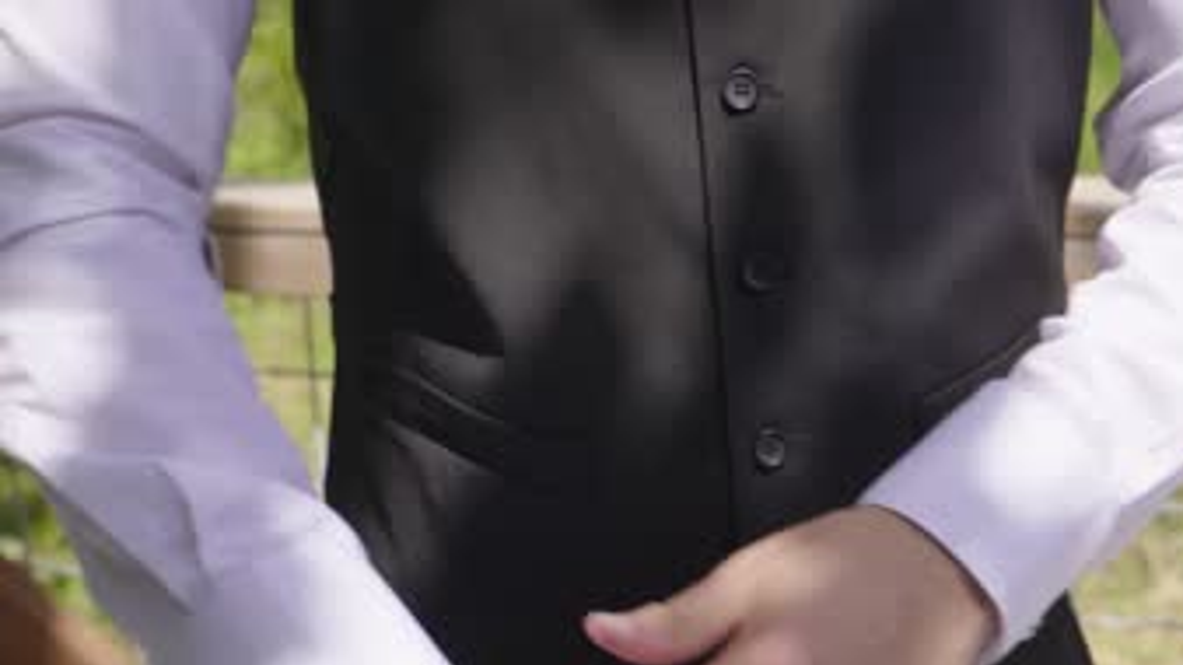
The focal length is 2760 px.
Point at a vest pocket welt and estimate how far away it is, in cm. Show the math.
Location: (477, 432)
Edges: (365, 379), (589, 481)
Size in the image = √((589 - 365)² + (481 - 379)²) = 246 px
Actual size ≈ 11.6 cm
Distance from the camera = focal length · actual size / size in the image = 2760 · 11.6 / 246 = 130.1 cm
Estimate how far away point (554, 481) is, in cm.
130.3
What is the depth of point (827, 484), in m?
1.312
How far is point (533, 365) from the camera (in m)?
1.284
